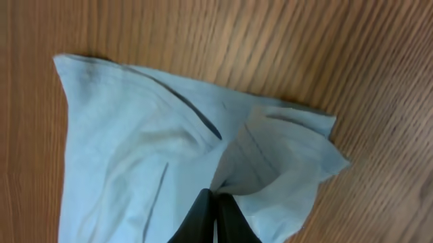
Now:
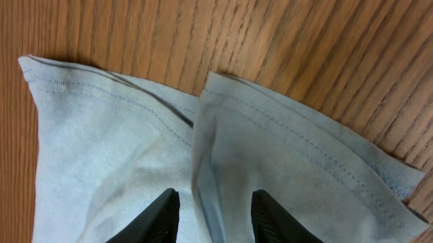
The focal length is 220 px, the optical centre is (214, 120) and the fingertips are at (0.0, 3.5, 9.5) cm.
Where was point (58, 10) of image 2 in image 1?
[81, 22]
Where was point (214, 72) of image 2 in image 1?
[194, 58]
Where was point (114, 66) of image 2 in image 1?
[122, 59]
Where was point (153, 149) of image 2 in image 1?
[153, 118]
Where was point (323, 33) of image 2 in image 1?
[264, 26]
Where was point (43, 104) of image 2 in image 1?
[70, 90]
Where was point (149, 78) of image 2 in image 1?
[149, 66]
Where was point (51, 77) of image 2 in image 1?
[79, 69]
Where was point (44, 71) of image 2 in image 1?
[73, 66]
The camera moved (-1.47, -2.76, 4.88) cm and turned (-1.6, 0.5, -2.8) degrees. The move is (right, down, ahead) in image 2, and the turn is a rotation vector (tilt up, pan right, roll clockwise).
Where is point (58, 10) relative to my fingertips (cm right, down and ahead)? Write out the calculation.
In image 1: (81, 22)
Lens distortion: small
With the camera's turn undone = (81, 22) rotated by (1.6, -0.5, 2.8) degrees = (82, 7)
Shift in x = 82 - 58 = 24 px
Pixels from centre = 82 - 214 = -132 px
Depth = (focal length × move right - pixels from centre × move ahead) / shift = (220 × (-1.47) - (-132) × 4.88) / 24 = (-323.4 - (-644.16)) / 24 = 320.76 / 24 = 13.4 cm
Right of the camera = (x - centre x) × depth / focal length = (58 - 214) × 13.4 / 220 = -9.5 cm
Down from the camera = (y - centre y) × depth / focal length = (10 - 120) × 13.4 / 220 = -6.7 cm
From the fingertips = (right, down, depth) - fingertips = (-9.5, -6.7, 13.4) - (0.0, 3.5, 9.5) = (-9.5, -10.2, 3.9) cm
Between the fingers? no
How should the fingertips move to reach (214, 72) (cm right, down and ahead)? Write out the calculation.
In image 1: (194, 58)
Lens distortion: small
With the camera's turn undone = (194, 58) rotated by (1.6, -0.5, 2.8) degrees = (195, 50)
Shift in y = 50 - 72 = -22 px
Pixels from centre = 50 - 120 = -70 px
Depth = (focal length × move down - pixels from centre × move ahead) / shift = (220 × (-2.76) - (-70) × 4.88) / (-22) = (-607.2 - (-341.6)) / (-22) = -265.6 / (-22) = 12.1 cm
Right of the camera = (x - centre x) × depth / focal length = (214 - 214) × 12.1 / 220 = 0.0 cm
Down from the camera = (y - centre y) × depth / focal length = (72 - 120) × 12.1 / 220 = -2.6 cm
From the fingertips = (right, down, depth) - fingertips = (0.0, -2.6, 12.1) - (0.0, 3.5, 9.5) = (0.0, -6.1, 2.6) cm
Between the fingers? no
